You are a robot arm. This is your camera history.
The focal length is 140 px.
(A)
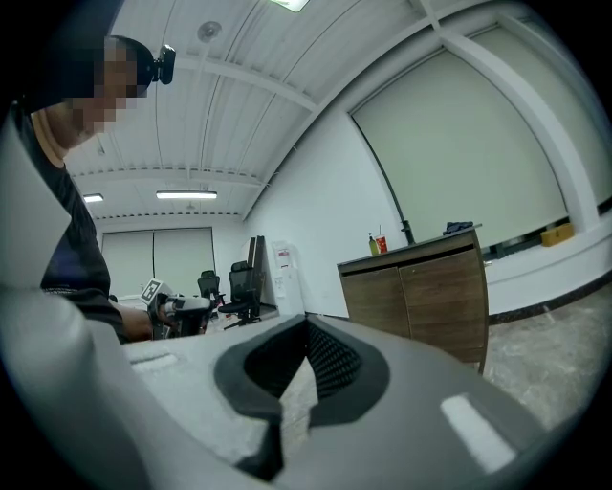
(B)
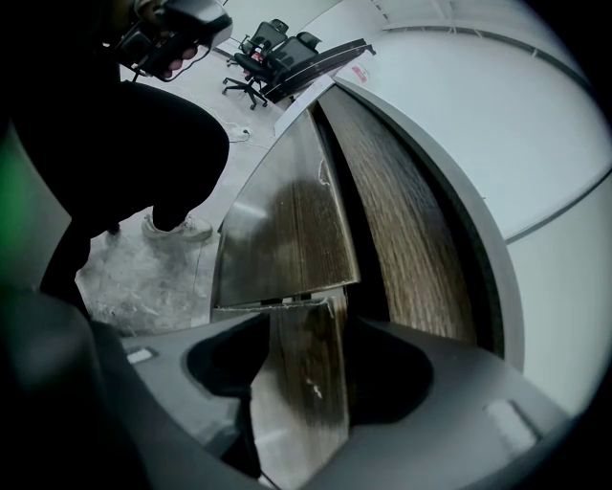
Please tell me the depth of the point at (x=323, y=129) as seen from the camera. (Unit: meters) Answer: ~0.21 m.
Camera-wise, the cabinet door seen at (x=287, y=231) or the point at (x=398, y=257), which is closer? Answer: The point at (x=398, y=257).
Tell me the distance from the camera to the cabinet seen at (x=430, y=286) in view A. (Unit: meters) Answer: ~0.56 m.
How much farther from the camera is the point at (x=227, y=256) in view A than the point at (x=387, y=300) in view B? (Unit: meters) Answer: 4.08 m.
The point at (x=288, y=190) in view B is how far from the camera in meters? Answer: ~0.18 m.
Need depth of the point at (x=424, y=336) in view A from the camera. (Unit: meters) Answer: ~0.56 m.
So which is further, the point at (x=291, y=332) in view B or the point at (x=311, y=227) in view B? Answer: The point at (x=311, y=227) in view B.
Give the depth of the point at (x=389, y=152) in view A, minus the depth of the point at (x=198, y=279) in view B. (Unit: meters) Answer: 0.83 m.
